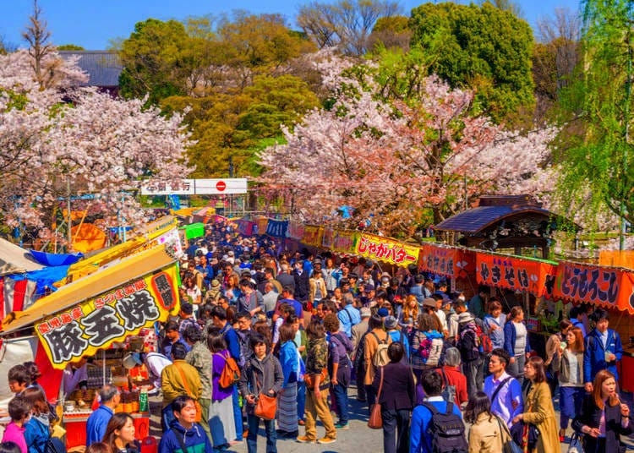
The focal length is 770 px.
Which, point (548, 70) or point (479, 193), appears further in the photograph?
point (548, 70)

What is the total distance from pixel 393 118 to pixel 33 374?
22.3 metres

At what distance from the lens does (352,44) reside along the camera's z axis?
70625 mm

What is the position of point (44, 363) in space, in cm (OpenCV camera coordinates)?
(-340, 171, 958)

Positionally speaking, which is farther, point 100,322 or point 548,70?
point 548,70

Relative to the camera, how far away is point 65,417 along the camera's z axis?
30.3 ft

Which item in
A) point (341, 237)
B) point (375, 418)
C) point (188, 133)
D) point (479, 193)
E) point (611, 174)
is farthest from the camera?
point (188, 133)

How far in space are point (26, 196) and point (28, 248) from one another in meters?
3.17

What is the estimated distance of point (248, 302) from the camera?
14.1 metres

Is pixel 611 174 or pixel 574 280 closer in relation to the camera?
pixel 574 280

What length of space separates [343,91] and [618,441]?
28.5 metres

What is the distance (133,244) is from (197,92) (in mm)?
42389

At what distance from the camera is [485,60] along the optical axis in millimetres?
52062

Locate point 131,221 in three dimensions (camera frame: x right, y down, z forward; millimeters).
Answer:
(-6280, -186, 26000)

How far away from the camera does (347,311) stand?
12984 mm

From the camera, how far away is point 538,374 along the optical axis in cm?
775

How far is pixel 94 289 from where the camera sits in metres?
9.60

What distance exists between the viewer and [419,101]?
27.2m

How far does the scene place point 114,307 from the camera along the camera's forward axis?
9.31m

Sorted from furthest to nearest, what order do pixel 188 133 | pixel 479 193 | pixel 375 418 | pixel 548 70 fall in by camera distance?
pixel 548 70 → pixel 188 133 → pixel 479 193 → pixel 375 418

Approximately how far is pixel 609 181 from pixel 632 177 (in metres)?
0.54

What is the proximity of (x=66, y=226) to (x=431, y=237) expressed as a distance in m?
15.3

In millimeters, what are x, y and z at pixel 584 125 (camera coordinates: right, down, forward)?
(5594, -2112, 16062)
